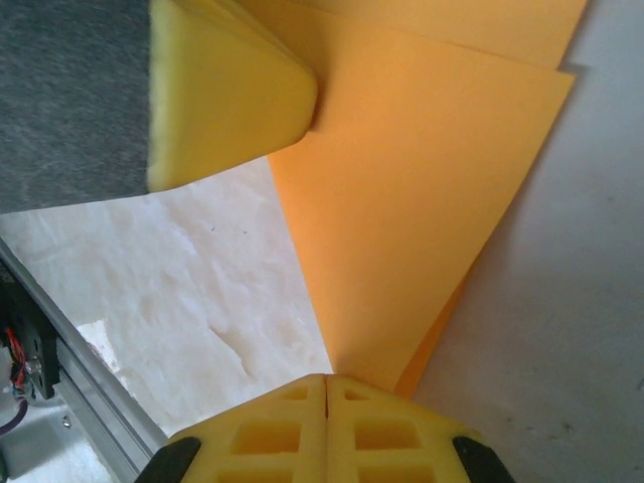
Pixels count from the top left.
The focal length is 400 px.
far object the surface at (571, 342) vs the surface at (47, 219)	the surface at (47, 219)
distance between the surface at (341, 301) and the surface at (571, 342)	5.0 centimeters
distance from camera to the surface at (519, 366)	7.7 centimeters
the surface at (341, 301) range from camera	10.0 centimeters
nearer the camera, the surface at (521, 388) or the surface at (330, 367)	the surface at (521, 388)
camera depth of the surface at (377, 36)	8.1 centimeters
